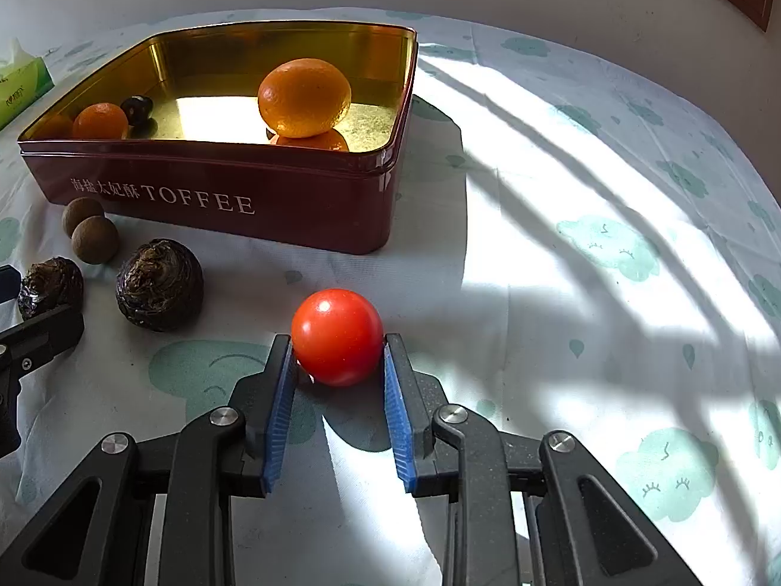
open gripper how much for the red cherry tomato?

about 2.8 cm

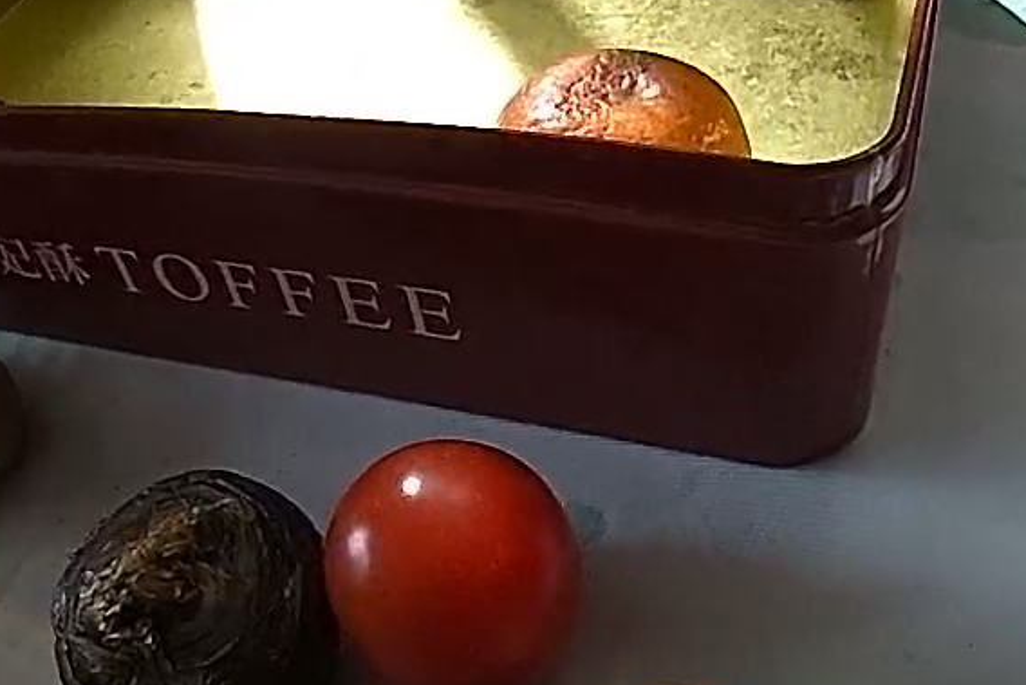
open gripper how much for the red tomato?

about 3.0 cm

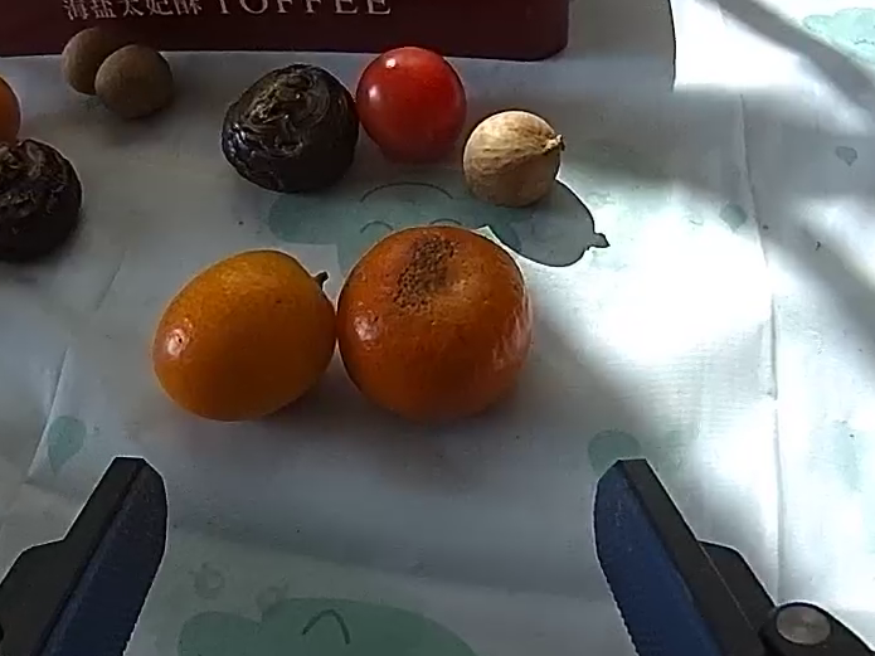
open gripper how much for the pale nut located at (513, 156)?

about 2.5 cm

